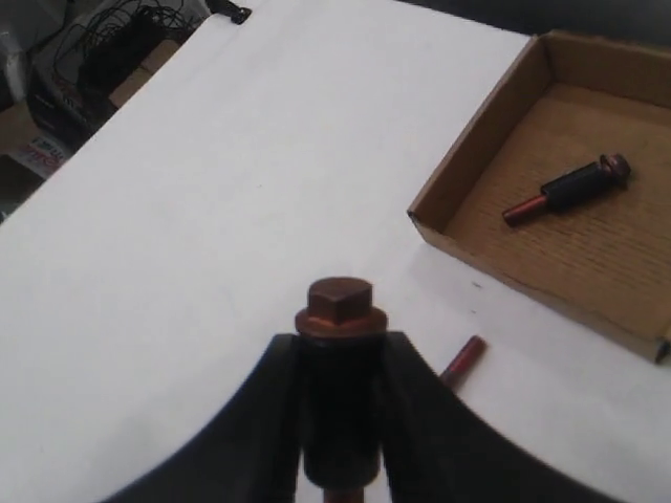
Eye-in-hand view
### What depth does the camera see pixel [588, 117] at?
0.340 meters from the camera.

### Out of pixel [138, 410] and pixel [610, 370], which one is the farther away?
The farther one is pixel [138, 410].

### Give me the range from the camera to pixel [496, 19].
Around 0.421 meters.

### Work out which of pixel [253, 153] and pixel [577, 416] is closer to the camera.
pixel [577, 416]

